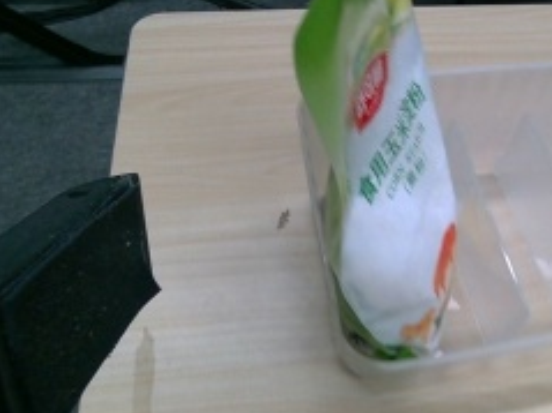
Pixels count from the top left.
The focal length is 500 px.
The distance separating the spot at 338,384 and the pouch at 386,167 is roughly 0.14 m.
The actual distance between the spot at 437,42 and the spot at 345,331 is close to 0.30 m.
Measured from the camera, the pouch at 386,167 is 0.18 m away.
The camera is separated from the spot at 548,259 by 0.28 m.
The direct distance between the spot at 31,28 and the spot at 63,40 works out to 0.07 m.
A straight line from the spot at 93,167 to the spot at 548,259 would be 1.06 m long.
